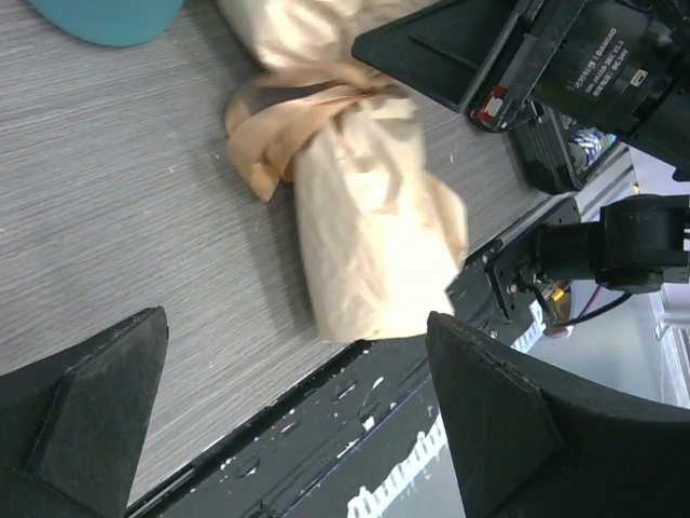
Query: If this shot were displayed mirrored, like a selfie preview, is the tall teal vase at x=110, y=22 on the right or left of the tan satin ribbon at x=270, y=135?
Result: right
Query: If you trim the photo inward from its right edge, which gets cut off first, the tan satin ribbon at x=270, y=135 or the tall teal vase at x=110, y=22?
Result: the tan satin ribbon
